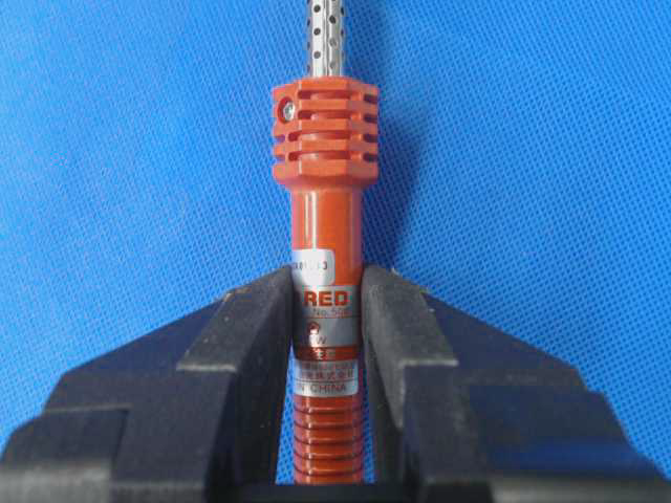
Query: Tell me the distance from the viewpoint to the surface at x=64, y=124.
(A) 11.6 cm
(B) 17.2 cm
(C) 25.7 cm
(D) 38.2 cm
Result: B
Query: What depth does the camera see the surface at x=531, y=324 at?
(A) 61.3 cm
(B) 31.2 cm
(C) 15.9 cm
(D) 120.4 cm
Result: C
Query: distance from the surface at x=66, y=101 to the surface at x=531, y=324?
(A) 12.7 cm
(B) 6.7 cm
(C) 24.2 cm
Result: A
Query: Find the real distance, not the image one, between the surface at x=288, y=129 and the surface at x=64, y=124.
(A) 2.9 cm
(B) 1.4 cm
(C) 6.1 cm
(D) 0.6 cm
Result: C
